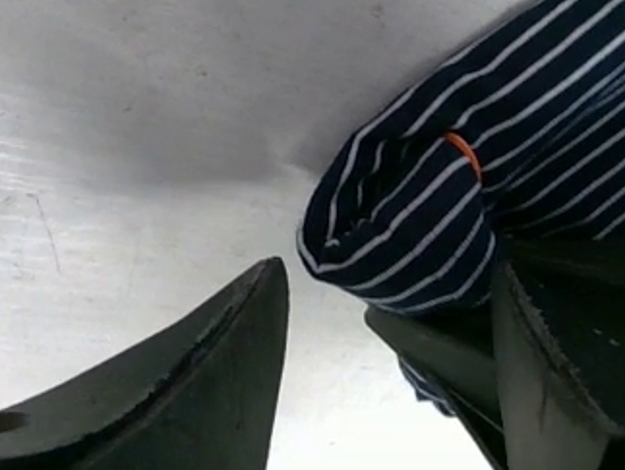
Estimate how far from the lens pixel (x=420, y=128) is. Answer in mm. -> It's about 161 millimetres away.
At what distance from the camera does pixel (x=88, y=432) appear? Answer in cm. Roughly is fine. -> 7 centimetres or so.
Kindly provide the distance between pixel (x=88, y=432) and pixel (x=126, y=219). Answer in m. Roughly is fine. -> Roughly 0.11 metres in a straight line.
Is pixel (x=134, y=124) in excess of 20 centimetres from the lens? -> no
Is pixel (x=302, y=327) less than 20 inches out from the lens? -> yes
